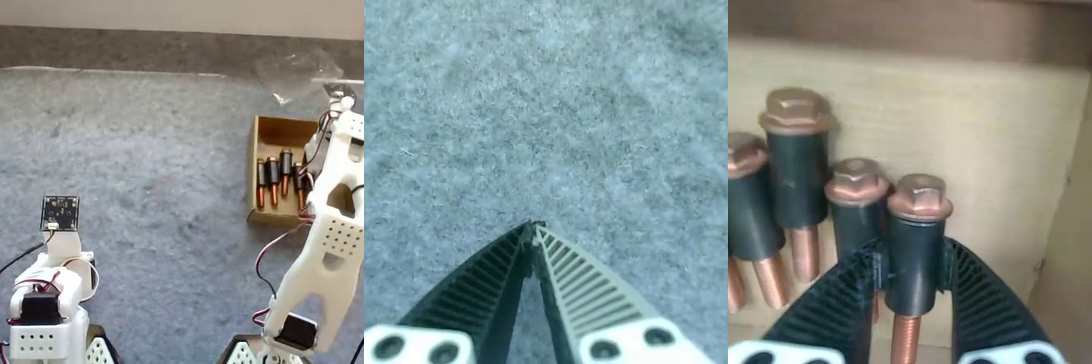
Can you tell how far the black sleeve seen at (914, 254) is from the camera? Looks like 10.8 cm.
The spot at (957, 329) and the spot at (747, 251): which one is nearer to the camera? I'd say the spot at (957, 329).
Now find how far the black sleeve seen at (914, 254) is from the copper bolt seen at (918, 196). They're about 1.9 cm apart.
